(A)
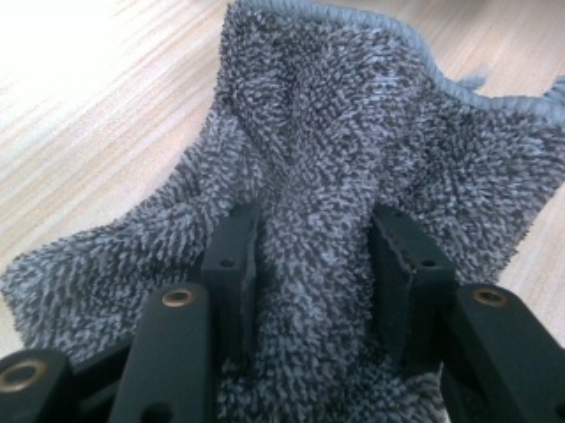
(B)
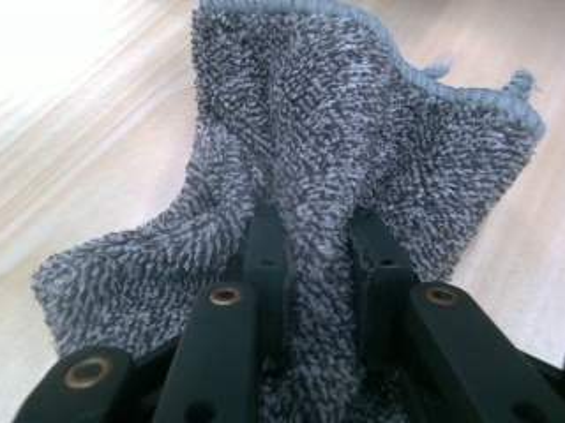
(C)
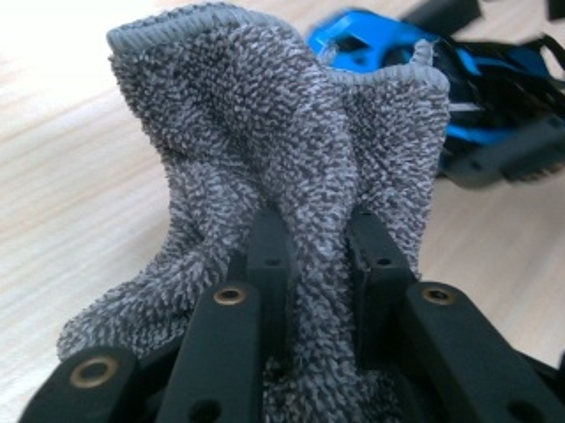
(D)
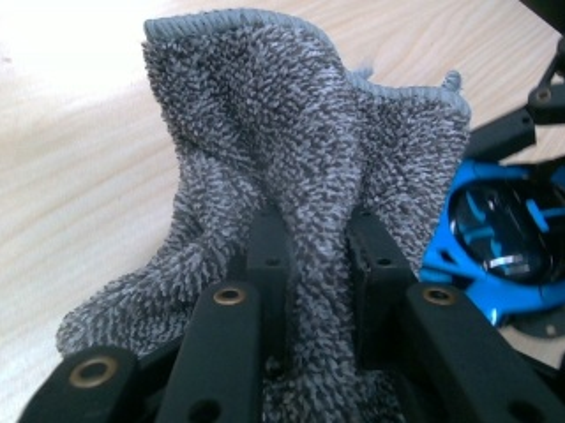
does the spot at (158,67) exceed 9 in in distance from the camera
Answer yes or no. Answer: No.
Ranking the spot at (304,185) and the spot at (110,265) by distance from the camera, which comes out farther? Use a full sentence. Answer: Of the spot at (304,185) and the spot at (110,265), the one farther from the camera is the spot at (110,265).
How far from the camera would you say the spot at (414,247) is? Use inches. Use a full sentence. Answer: Seen from the camera, the spot at (414,247) lies at a depth of 3.9 in.
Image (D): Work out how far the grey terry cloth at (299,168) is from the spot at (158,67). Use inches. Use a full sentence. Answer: A string stretched from the grey terry cloth at (299,168) to the spot at (158,67) would measure 1.7 in.
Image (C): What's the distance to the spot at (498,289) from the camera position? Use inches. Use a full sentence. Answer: The z-distance from the camera to the spot at (498,289) is 8.2 in.
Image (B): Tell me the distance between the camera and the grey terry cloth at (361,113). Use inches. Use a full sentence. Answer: The depth of the grey terry cloth at (361,113) is 3.7 in.
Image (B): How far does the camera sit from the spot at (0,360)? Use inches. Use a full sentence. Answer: The spot at (0,360) appears at a camera distance of 3.9 in.
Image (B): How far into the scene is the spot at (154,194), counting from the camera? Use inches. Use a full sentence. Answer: The distance between the lens and the spot at (154,194) is 4.8 in.
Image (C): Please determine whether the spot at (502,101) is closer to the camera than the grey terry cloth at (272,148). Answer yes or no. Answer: No.
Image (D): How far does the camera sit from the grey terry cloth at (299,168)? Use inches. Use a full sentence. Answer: By my estimate, the grey terry cloth at (299,168) is 3.7 in from the camera.
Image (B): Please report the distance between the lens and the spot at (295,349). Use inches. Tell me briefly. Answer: The scene depth at the spot at (295,349) is 3.2 in.
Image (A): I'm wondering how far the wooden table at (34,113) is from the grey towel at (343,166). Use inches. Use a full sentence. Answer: As the crow flies, the grey towel at (343,166) to the wooden table at (34,113) is 4.3 in.
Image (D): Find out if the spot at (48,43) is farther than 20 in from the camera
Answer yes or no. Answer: No.
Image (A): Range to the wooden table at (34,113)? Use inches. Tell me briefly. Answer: The depth of the wooden table at (34,113) is 5.1 in.
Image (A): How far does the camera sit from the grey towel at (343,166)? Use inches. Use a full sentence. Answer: The camera is separated from the grey towel at (343,166) by 3.8 in.
